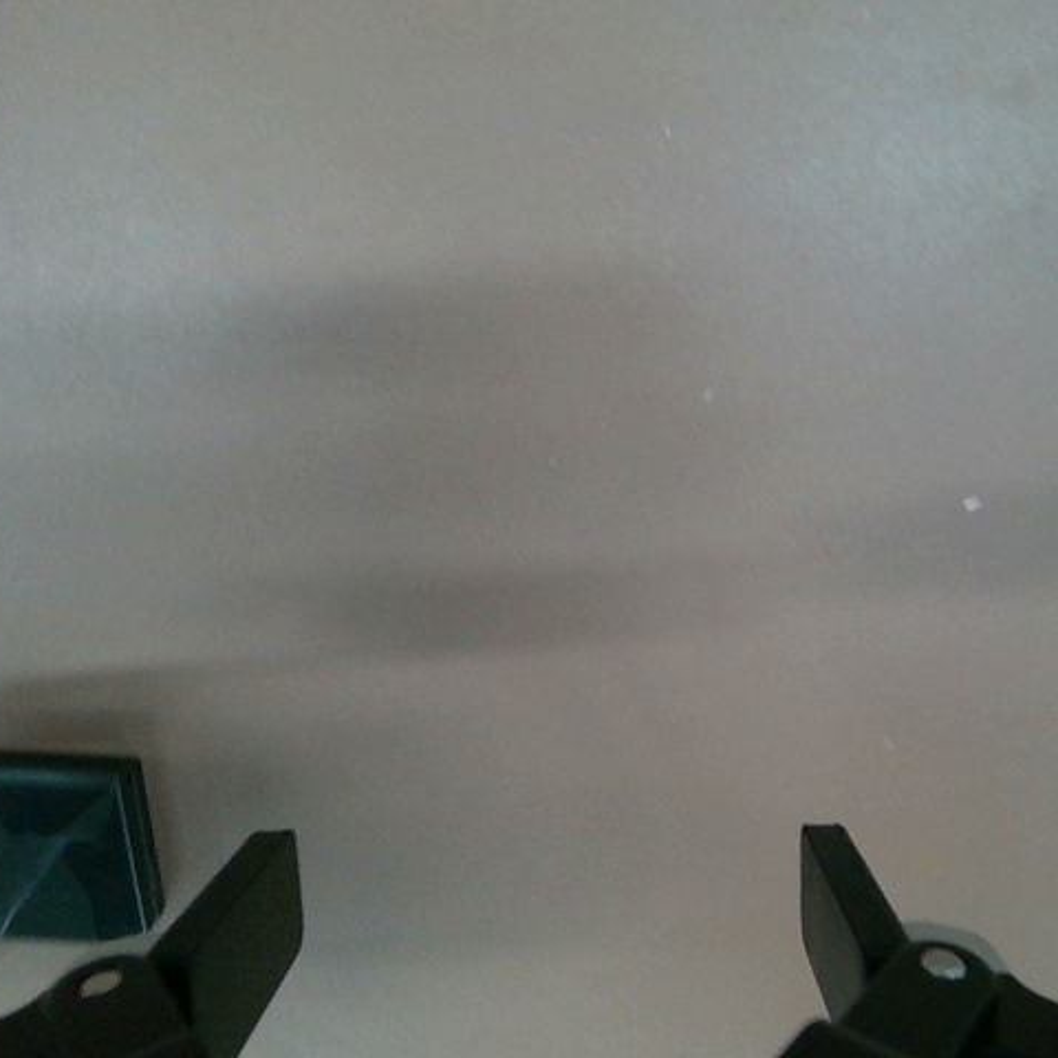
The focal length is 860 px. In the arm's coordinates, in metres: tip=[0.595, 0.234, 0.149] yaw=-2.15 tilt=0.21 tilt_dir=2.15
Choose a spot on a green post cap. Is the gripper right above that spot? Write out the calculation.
Green post cap: pixel (54, 871)
Where the gripper would land: (607, 573)
Gap right in the image ~ -0.226 m
Gap up in the image ~ -0.126 m
Image right, in the arm's axes = (cos(yaw), sin(yaw)) = (cos(-2.15), sin(-2.15)) = (-0.547, -0.837)
Image up, in the arm's axes = (-sin(yaw), cos(yaw)) = (0.837, -0.547)
Move = gap right * image right + gap up * image up = -0.226 * (-0.547, -0.837) + (-0.126) * (0.837, -0.547) = (0.018, 0.258) m
Goal = tip + move = (0.595, 0.234) + (0.018, 0.258) = (0.613, 0.492) m
Distance to move = sqrt(0.018**2 + 0.258**2) = 0.259 m
Lined up (within 0.02 m)? 0.259 >= 0.02, so no
